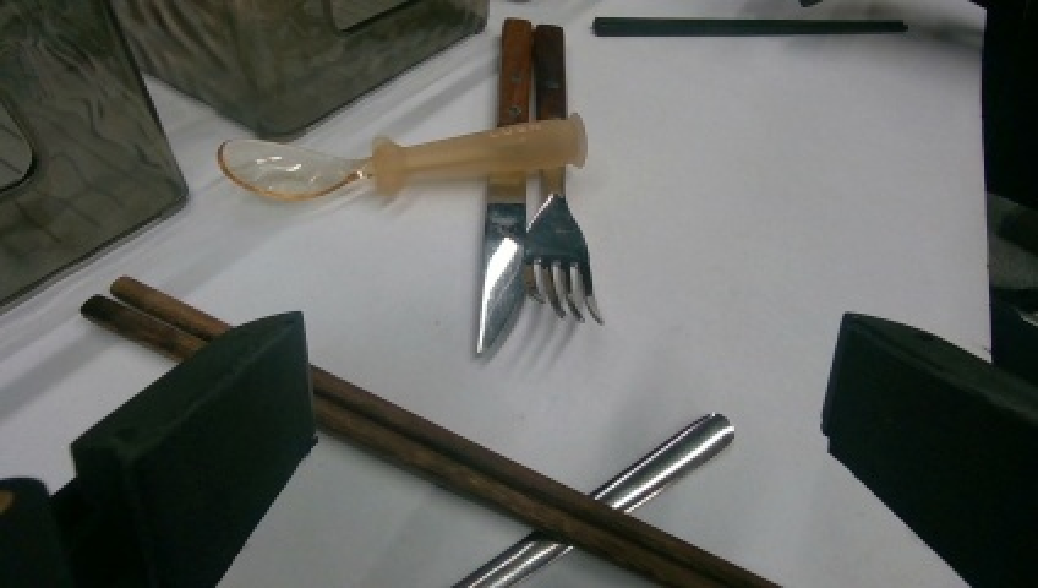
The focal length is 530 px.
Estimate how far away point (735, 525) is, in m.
0.136
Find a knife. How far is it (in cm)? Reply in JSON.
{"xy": [505, 184], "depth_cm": 20.1}
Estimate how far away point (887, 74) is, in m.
0.322
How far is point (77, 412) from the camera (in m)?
0.132
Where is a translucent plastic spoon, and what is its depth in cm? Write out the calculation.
Position in the image: (287, 172)
Opposite edges: (224, 173), (586, 147)
Apparent size = √((586 - 224)² + (173 - 147)²) = 363 px
Actual size ≈ 12.9 cm
Depth = focal length · actual size / apparent size = 530 · 12.9 / 363 = 18.8 cm
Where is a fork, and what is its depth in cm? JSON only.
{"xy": [556, 246], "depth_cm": 18.7}
